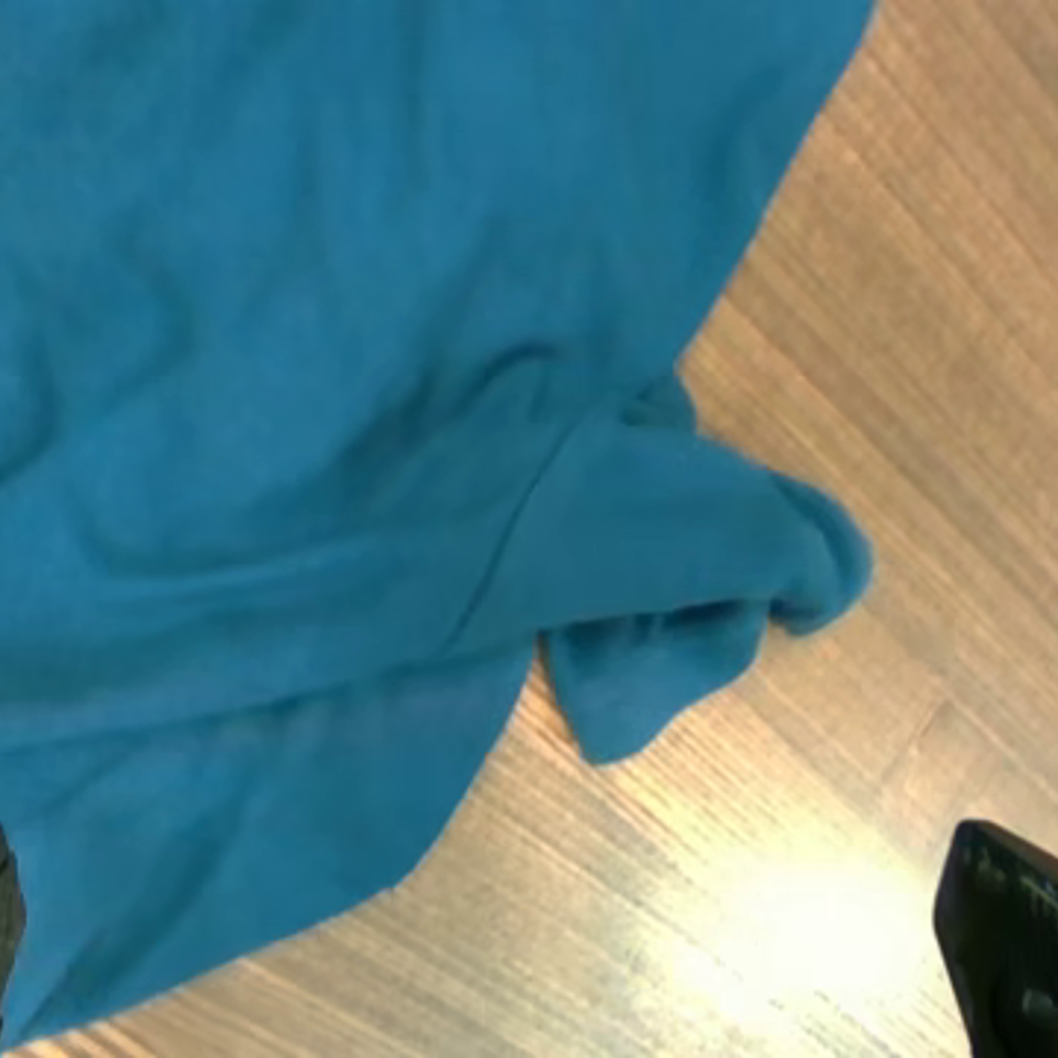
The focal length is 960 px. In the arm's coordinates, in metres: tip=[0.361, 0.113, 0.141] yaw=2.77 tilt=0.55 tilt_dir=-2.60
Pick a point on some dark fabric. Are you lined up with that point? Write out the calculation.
Dark fabric: at (121, 324)
Where the gripper would land: (288, 668)
Gap right in the picture ~ -0.035 m
Gap up in the picture ~ 0.073 m
Picture right, in the arm's axes = (cos(yaw), sin(yaw)) = (cos(2.77), sin(2.77)) = (-0.932, 0.363)
Picture up, in the arm's axes = (-sin(yaw), cos(yaw)) = (-0.363, -0.932)
Move = gap right * picture right + gap up * picture up = -0.035 * (-0.932, 0.363) + 0.073 * (-0.363, -0.932) = (0.006, -0.081) m
New position = tip + move = (0.361, 0.113) + (0.006, -0.081) = (0.367, 0.032) m
Length of the move = sqrt(0.006**2 + (-0.081)**2) = 0.081 m
Lined up (within 0.02 m)? 0.081 >= 0.02, so no
